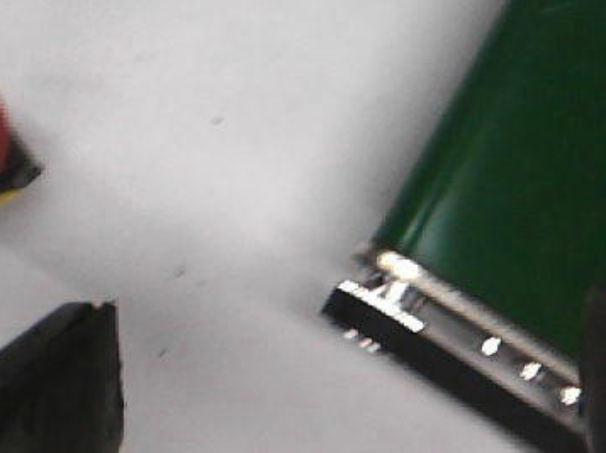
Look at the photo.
depth from camera for the surface at (250,201)
(A) 16 cm (B) 29 cm (C) 52 cm
=> B
distance from camera to the surface at (319,60)?
(A) 29 cm (B) 16 cm
=> A
8 cm — is the surface at (116,369) closer than that to the camera?
(A) Yes (B) No
=> B
how far is it the surface at (540,133) to the surface at (0,353)
(A) 17 cm (B) 26 cm
=> A
